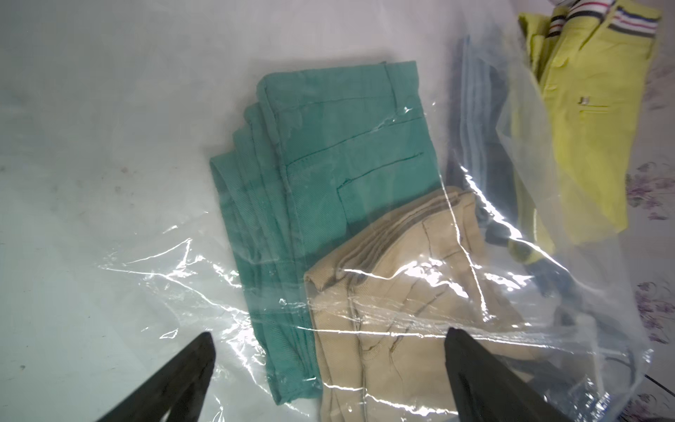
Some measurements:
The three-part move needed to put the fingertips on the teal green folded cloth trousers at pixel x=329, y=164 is 0 inches to the left, 1 inch up and 6 inches forward.
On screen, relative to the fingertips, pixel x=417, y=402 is lower.
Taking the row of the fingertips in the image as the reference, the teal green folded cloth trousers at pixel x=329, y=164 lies above it.
